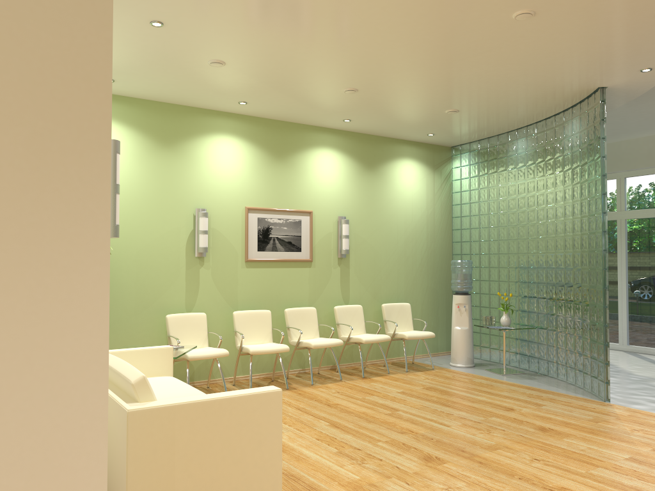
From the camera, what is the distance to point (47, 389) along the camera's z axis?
222 centimetres

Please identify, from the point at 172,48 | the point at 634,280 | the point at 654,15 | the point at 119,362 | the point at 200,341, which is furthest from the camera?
the point at 634,280

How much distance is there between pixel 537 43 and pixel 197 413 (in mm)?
4067

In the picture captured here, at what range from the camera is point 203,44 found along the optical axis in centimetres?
489

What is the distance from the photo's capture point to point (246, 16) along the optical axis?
4346mm

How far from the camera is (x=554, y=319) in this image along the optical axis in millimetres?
7202

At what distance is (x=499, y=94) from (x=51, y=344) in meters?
5.52

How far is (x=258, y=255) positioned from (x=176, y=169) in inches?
58.4

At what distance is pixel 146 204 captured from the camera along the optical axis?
6.51 metres

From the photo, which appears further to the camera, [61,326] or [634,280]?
[634,280]

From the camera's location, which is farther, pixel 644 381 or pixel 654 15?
pixel 644 381

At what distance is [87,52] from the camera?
233 cm

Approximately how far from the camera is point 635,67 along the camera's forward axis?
17.9 ft

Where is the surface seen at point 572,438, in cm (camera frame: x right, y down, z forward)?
(205, 161, 475)

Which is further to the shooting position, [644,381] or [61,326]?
[644,381]

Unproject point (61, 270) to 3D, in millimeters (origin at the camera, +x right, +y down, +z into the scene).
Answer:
(-1060, 98, 2257)

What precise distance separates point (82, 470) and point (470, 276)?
6.52 m

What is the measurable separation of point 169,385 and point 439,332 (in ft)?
18.1

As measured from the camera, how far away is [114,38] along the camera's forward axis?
475 cm

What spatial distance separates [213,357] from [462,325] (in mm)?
3664

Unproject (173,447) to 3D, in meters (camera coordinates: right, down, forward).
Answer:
(-0.79, 1.04, 2.91)

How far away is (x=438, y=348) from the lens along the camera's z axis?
8.95 m

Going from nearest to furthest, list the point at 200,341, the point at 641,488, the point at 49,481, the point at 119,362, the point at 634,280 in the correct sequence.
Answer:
the point at 49,481 → the point at 119,362 → the point at 641,488 → the point at 200,341 → the point at 634,280
